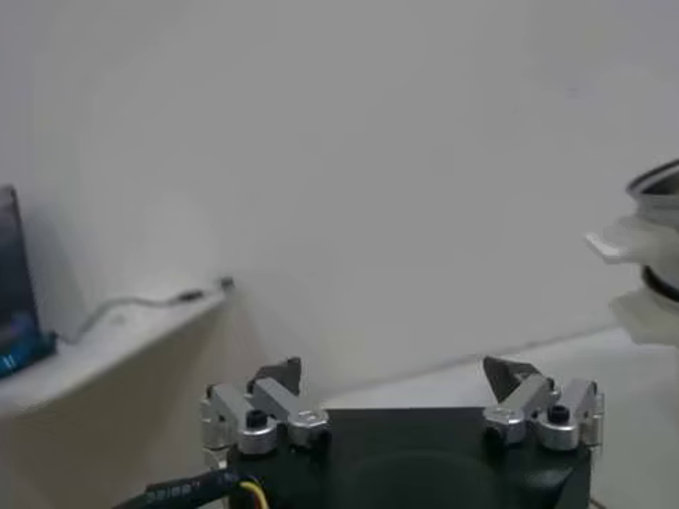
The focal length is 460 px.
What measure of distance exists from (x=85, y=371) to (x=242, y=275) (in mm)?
295

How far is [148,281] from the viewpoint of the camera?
776 millimetres

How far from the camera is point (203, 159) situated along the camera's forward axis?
0.716 m

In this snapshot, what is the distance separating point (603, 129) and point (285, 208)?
453 mm

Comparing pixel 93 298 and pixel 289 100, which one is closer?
pixel 289 100

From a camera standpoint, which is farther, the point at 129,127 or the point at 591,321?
the point at 129,127

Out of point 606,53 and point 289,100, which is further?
point 289,100

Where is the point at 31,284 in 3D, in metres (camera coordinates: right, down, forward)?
(-0.495, 0.048, 0.759)

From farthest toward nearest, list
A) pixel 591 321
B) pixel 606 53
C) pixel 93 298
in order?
pixel 93 298, pixel 591 321, pixel 606 53

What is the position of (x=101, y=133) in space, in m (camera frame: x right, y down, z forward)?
(-0.380, -0.194, 0.752)

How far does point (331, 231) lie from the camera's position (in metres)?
0.684

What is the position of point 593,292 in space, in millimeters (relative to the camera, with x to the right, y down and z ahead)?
(351, 52, 602)

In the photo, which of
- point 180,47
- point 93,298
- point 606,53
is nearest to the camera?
point 606,53

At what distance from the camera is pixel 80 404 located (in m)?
0.843

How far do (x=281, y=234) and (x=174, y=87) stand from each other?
0.274 m

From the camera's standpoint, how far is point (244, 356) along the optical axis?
0.751m

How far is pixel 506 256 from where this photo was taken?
625 mm

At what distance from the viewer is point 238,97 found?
0.683 metres

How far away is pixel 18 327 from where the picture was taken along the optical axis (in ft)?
2.436

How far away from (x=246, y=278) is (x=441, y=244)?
0.310 m

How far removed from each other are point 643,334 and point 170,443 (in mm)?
769

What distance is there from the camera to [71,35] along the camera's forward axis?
0.730 meters

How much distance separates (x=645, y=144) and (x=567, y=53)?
15.4cm
